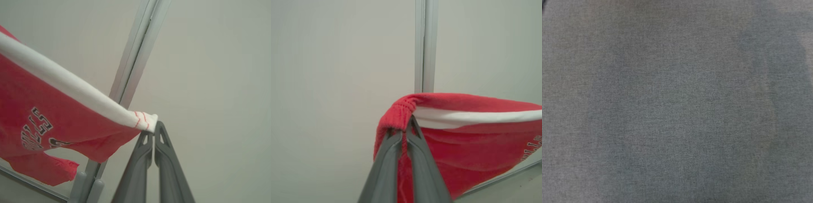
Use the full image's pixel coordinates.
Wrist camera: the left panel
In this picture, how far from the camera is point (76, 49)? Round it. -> It's roughly 47 cm from the lens.
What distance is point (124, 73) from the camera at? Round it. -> I'd estimate 45 cm.
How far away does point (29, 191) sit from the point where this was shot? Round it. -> Roughly 55 cm.
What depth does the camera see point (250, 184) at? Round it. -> About 40 cm.
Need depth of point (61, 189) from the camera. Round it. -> About 55 cm from the camera.
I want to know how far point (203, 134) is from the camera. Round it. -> Somewhere near 41 cm.
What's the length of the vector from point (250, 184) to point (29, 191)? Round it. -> Roughly 83 cm in a straight line.
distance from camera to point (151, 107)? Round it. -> I'd say 44 cm.
